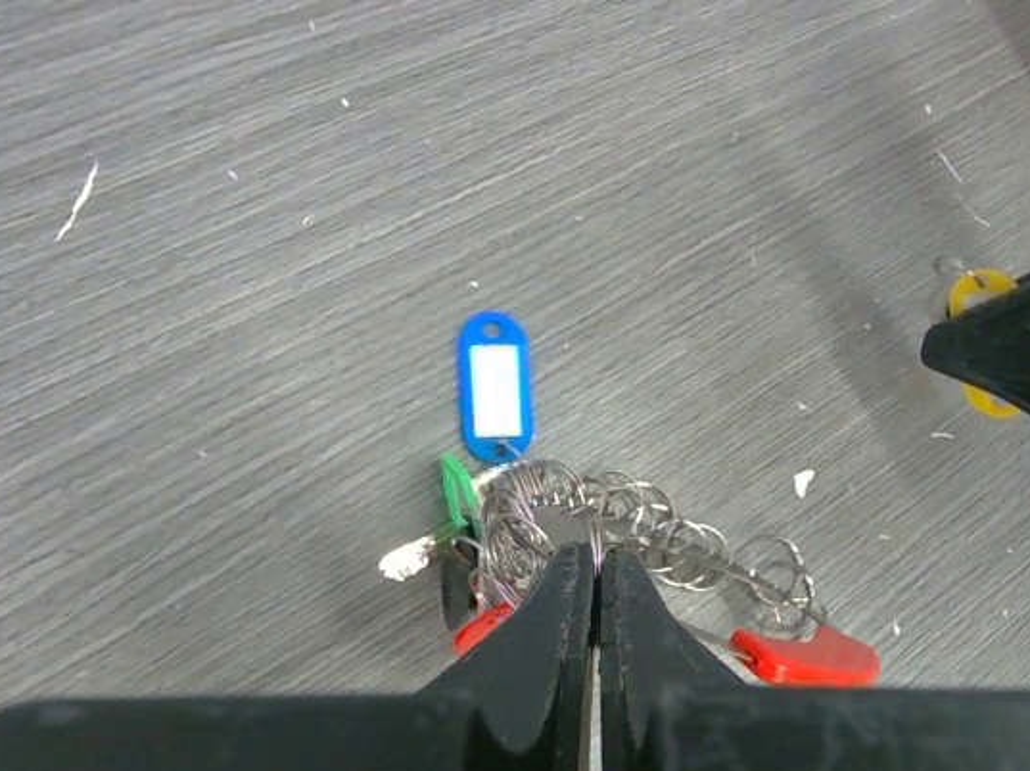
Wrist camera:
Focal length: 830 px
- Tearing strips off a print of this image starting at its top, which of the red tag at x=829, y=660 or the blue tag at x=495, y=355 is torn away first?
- The blue tag.
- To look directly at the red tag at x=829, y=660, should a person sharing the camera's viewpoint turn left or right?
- Right.
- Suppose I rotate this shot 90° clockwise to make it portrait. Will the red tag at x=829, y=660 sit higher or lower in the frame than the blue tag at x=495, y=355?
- Lower.
